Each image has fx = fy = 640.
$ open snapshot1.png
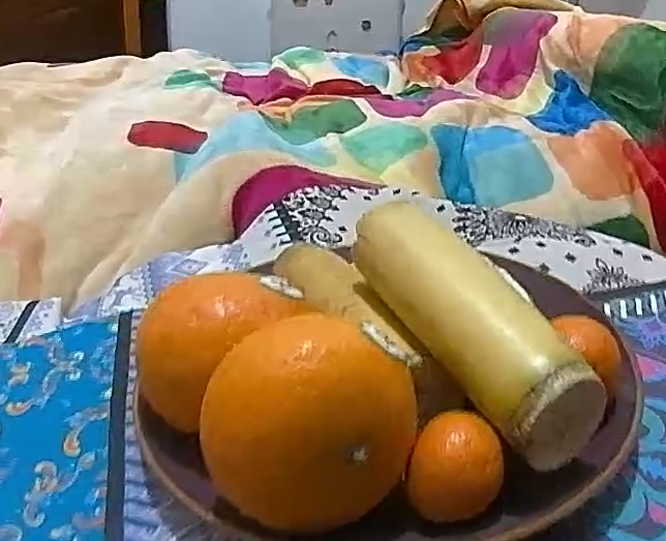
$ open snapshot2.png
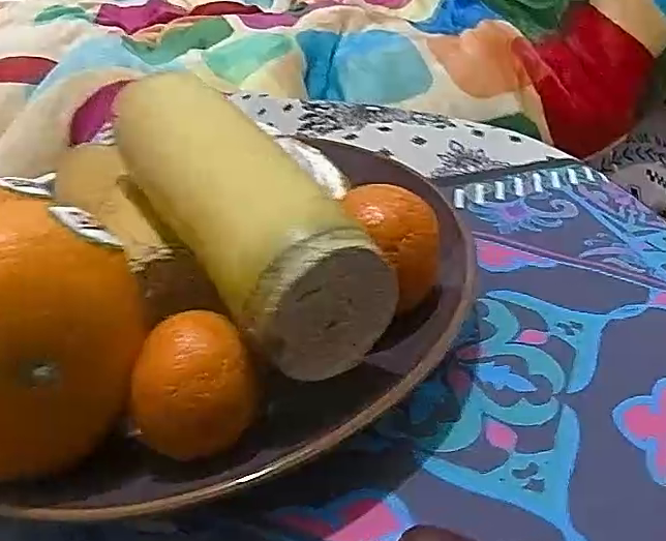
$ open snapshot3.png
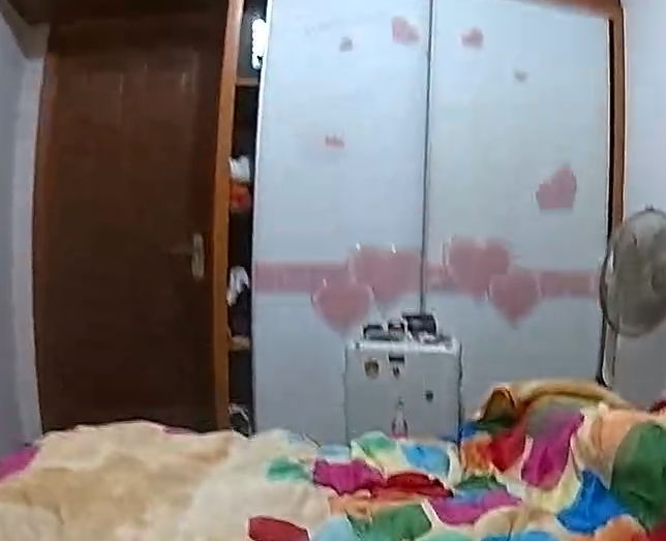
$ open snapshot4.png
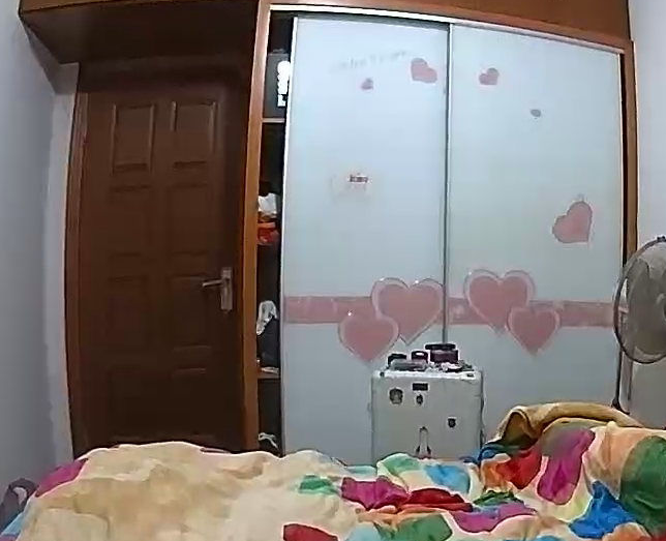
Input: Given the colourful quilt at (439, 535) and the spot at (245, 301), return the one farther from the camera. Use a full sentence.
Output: Of the colourful quilt at (439, 535) and the spot at (245, 301), the camera is farther from the spot at (245, 301).
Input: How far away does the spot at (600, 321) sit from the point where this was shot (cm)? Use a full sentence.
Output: The distance between the lens and the spot at (600, 321) is 241.6 cm.
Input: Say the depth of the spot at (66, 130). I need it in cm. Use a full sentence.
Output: From where the picture was taken, the spot at (66, 130) is about 289.0 cm away.
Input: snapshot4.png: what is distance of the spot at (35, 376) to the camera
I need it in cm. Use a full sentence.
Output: The spot at (35, 376) lies at roughly 266.3 cm from the camera.
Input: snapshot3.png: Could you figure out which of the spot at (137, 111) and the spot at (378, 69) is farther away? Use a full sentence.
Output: Of the spot at (137, 111) and the spot at (378, 69), the one with the larger depth is the spot at (137, 111).
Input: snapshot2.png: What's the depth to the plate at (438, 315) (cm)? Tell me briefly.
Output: The depth of the plate at (438, 315) is 16.8 cm.
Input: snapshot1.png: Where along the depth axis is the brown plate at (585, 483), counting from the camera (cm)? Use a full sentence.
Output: Judging by eye, the brown plate at (585, 483) is 17.6 cm from the camera.
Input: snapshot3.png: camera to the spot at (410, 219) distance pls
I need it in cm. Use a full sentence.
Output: The distance between the lens and the spot at (410, 219) is 231.7 cm.
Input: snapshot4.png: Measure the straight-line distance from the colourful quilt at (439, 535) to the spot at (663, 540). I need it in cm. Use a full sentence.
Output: The colourful quilt at (439, 535) and the spot at (663, 540) sit about 34.0 cm from each other.
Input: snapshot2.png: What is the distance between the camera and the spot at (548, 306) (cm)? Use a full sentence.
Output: The z-distance from the camera to the spot at (548, 306) is 20.5 cm.
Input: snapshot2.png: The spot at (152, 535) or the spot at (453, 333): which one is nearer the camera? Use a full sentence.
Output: Depth-wise, of the spot at (152, 535) and the spot at (453, 333), the nearer is the spot at (152, 535).
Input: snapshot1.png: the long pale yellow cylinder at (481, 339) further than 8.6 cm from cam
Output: Yes
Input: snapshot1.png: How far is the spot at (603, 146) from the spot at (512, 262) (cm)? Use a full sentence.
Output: The real-world distance between the spot at (603, 146) and the spot at (512, 262) is approximately 38.9 cm.
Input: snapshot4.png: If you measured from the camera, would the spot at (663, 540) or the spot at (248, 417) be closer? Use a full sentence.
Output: Between the spot at (663, 540) and the spot at (248, 417), the one closer to the camera is the spot at (663, 540).
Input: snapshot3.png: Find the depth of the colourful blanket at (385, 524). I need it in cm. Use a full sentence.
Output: The z-distance from the camera to the colourful blanket at (385, 524) is 84.4 cm.
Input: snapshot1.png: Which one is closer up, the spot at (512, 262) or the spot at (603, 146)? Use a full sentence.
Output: Comparing the spot at (512, 262) and the spot at (603, 146), the smaller distance from the camera belongs to the spot at (512, 262).
